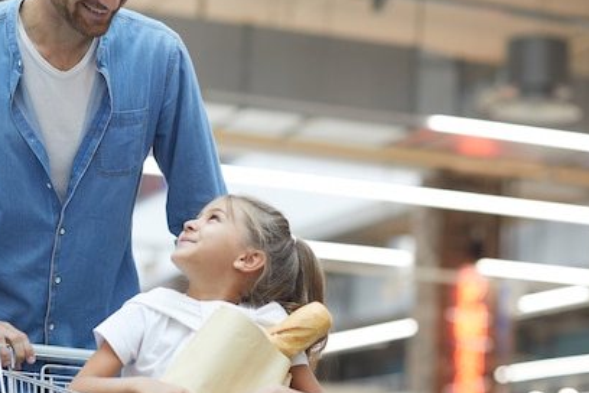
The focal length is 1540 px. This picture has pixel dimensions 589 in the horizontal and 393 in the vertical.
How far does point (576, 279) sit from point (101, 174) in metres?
12.7

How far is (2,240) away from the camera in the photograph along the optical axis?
2.31 m

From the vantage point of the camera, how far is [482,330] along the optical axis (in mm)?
15270

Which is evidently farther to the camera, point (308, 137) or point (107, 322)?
point (308, 137)

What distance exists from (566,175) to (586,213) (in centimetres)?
239

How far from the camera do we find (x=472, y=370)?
15.1 metres

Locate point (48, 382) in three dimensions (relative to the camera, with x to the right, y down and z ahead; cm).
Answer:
(-35, 26, 217)

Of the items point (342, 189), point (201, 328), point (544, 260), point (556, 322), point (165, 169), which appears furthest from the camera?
point (556, 322)

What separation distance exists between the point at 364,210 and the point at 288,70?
440cm

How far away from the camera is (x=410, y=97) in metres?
11.1

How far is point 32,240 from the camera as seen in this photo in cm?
231

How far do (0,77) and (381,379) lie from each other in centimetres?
1609

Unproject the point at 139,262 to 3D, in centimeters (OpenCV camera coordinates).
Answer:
(-139, 59, 1383)

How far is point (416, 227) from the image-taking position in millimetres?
15282

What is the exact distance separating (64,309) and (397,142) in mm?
10443

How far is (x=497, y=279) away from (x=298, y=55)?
17.7 ft

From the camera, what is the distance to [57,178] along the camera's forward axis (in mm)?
2320

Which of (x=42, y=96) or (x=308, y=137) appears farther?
(x=308, y=137)

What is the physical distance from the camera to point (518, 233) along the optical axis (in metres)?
15.3

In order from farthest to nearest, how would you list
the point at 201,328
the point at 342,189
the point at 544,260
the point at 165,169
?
the point at 544,260 → the point at 342,189 → the point at 165,169 → the point at 201,328

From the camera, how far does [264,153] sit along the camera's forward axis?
42.6ft

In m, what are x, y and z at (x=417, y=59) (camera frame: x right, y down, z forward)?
(0.90, -0.99, 11.19)
